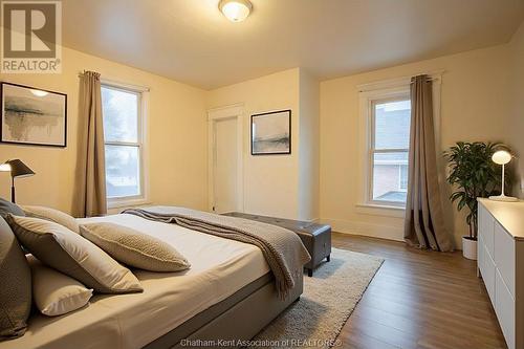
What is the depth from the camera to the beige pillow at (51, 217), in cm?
153.0
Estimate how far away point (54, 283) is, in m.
0.928
